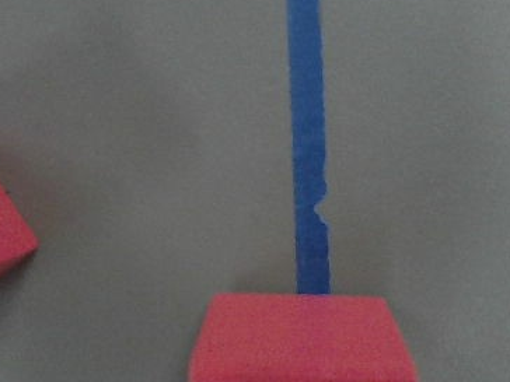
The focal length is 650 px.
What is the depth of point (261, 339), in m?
0.143
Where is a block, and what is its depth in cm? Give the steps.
Location: (300, 377)
Endpoints: (189, 377), (415, 377)
Span in pixels = 415 − 189 = 226 px
Actual span ≈ 4.5 cm
Depth = focal length × actual span ÷ span in pixels = 650 × 4.5 ÷ 226 = 12.9 cm
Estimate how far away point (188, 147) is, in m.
0.194
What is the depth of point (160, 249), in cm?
19.4
